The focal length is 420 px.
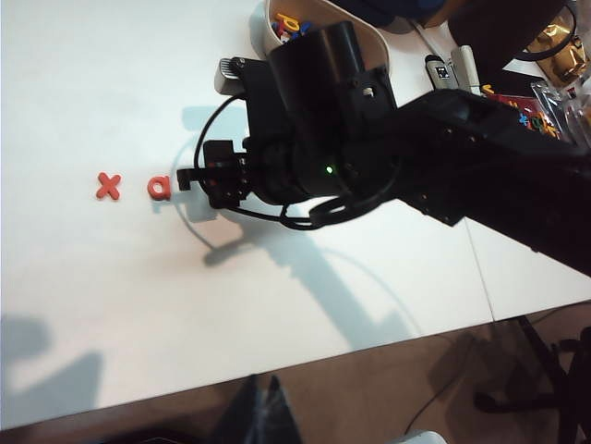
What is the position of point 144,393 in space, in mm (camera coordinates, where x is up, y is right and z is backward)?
(-146, -136, -362)

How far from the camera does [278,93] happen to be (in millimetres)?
361

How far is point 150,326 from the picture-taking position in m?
0.381

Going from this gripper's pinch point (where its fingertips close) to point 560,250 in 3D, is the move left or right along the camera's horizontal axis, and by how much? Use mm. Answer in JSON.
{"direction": "right", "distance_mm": 132}

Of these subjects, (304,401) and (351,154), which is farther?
(304,401)

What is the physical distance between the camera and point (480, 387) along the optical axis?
5.216ft

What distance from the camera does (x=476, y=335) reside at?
5.463 feet

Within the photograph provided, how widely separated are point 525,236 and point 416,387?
138.1cm

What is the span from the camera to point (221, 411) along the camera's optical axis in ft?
3.669

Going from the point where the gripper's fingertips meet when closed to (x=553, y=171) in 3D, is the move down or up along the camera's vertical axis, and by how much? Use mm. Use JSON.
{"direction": "up", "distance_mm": 63}

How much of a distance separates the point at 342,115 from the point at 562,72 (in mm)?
860

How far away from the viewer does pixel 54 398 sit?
33.1 centimetres

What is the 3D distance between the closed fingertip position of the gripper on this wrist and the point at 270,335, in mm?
347

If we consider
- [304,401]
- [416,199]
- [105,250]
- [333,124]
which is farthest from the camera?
[304,401]

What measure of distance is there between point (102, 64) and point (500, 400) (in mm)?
1745

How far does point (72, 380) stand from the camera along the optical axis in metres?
0.340

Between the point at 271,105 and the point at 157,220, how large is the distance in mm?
161

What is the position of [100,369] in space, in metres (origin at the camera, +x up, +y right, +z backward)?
(-0.122, -0.170, -0.352)

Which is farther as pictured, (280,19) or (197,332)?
(280,19)

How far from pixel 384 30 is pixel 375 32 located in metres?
0.107

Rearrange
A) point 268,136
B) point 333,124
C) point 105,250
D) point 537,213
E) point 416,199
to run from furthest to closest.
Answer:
point 105,250 → point 268,136 → point 333,124 → point 416,199 → point 537,213

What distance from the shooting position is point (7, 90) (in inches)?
15.16

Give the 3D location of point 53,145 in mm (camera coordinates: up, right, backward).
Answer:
(71, -231, -389)

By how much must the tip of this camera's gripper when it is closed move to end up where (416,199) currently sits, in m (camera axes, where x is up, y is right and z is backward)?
(0.052, 0.075, -0.148)

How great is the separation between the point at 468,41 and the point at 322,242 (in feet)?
1.728

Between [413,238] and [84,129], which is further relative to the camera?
[413,238]

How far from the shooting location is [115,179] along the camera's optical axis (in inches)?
15.84
